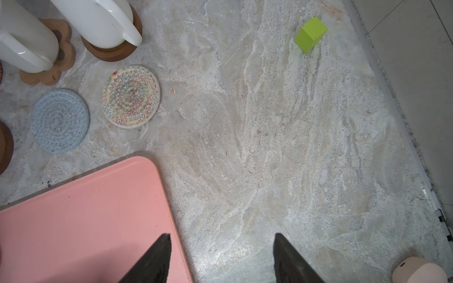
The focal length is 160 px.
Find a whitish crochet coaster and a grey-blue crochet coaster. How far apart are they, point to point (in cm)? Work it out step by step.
Whitish crochet coaster: at (131, 93), depth: about 27.9 cm
Grey-blue crochet coaster: at (60, 116), depth: about 28.1 cm
Gap across the image: about 13.0 cm
Depth gap = 28.1 - 27.9 = 0.2 cm
Total distance = sqrt(gap across the image^2 + depth gap^2) = sqrt(13.0^2 + 0.2^2) = 13.0 cm
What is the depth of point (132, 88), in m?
0.280
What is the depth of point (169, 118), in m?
0.278
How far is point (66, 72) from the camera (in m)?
0.295
